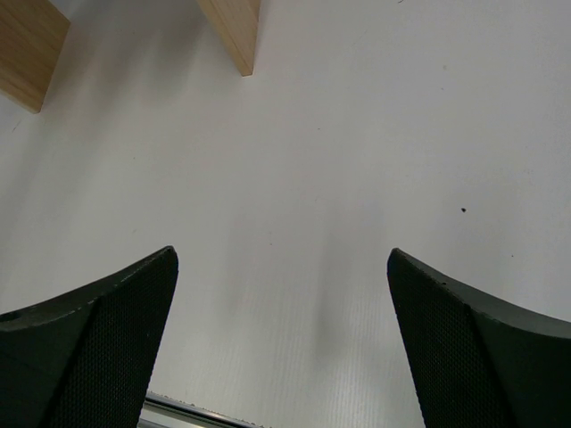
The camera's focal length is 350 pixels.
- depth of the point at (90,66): 0.568 meters
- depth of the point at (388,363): 0.305 meters
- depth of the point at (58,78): 0.585 meters
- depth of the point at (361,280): 0.334 meters
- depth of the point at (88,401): 0.084 meters
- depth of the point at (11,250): 0.488 meters
